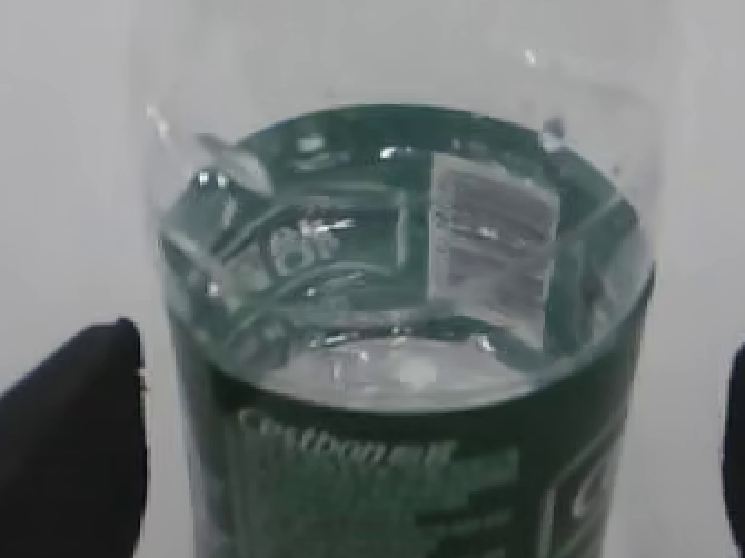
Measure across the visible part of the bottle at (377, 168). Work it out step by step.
True size: about 12.9 cm
Opposite edges: (147, 168), (659, 168)
Size in pixels = 659 - 147 = 512 px
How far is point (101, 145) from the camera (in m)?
0.280
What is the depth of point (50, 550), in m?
0.089
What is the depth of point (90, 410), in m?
0.099
